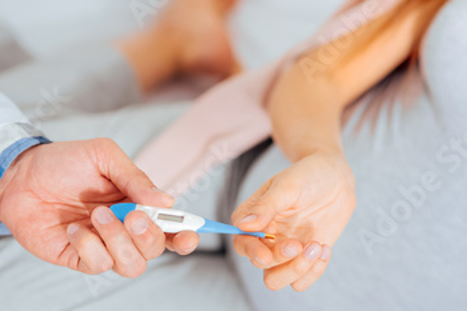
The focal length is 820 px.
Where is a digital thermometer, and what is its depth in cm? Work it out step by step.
Pixel: (180, 220)
Opposite edges: (110, 207), (274, 238)
Span in pixels = √((274 − 110)² + (238 − 207)²) = 167 px
Actual span ≈ 12.0 cm
Depth = focal length × actual span / span in pixels = 820 × 12.0 / 167 = 58.9 cm
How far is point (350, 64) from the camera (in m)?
0.779
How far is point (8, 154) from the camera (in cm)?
64.3
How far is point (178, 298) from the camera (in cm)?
79.7
